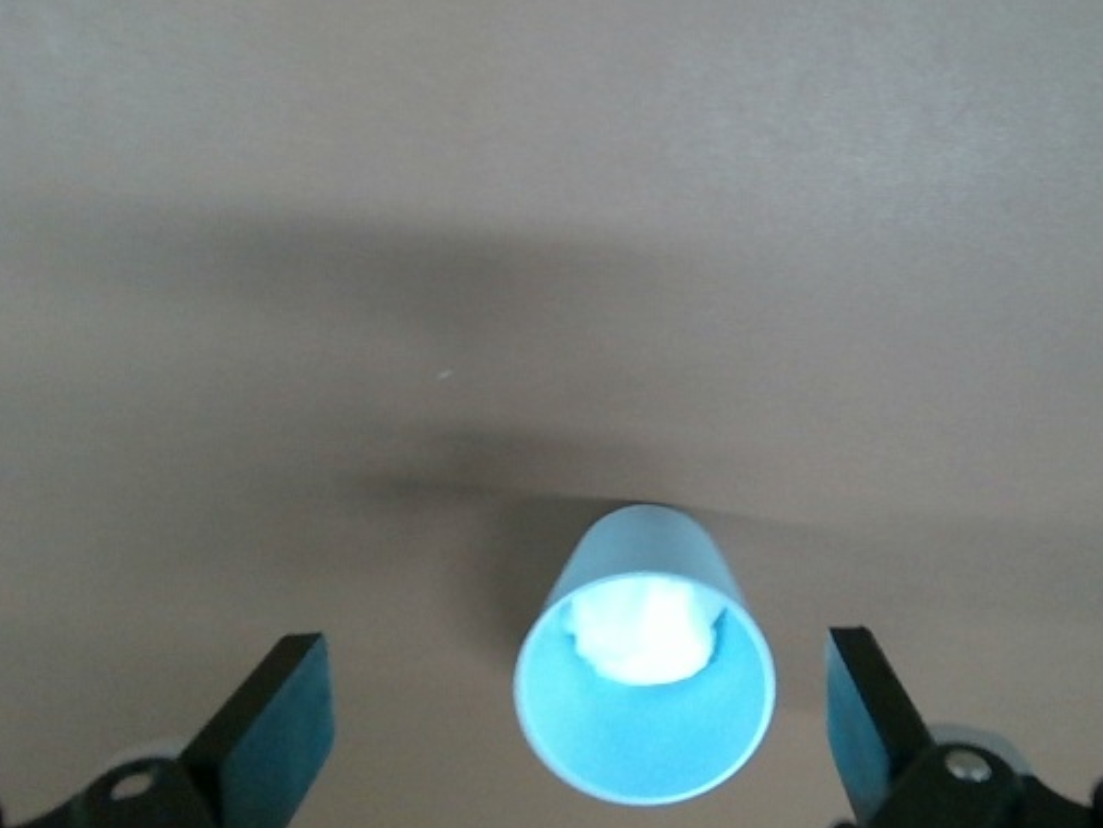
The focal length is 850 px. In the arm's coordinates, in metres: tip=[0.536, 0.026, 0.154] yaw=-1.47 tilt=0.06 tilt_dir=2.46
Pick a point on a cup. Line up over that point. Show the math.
Cup: pixel (627, 743)
Going straight down, the gripper lands at: (620, 428)
Offset right in the picture ≈ 0.003 m
Offset up in the picture ≈ -0.094 m
Picture right, in the arm's axes = (cos(yaw), sin(yaw)) = (cos(-1.47), sin(-1.47)) = (0.101, -0.995)
Picture up, in the arm's axes = (-sin(yaw), cos(yaw)) = (0.995, 0.101)
Move = offset right × picture right + offset up × picture up = 0.003 × (0.101, -0.995) + (-0.094) × (0.995, 0.101) = (-0.093, -0.012) m
Goal = tip + move = (0.536, 0.026) + (-0.093, -0.012) = (0.443, 0.014) m
Distance to move = √((-0.093)² + (-0.012)²) = 0.094 m
Already lined up (within 0.02 m)? 0.094 ≥ 0.02, so no
